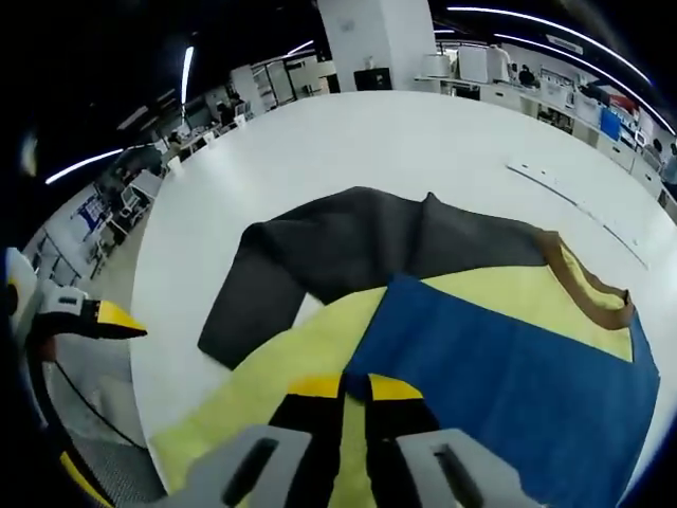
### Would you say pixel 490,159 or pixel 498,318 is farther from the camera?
pixel 490,159

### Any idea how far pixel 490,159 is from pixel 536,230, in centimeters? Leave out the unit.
17.1

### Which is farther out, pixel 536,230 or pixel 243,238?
pixel 243,238

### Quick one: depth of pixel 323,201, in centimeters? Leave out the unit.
23.5

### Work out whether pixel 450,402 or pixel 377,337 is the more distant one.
pixel 377,337

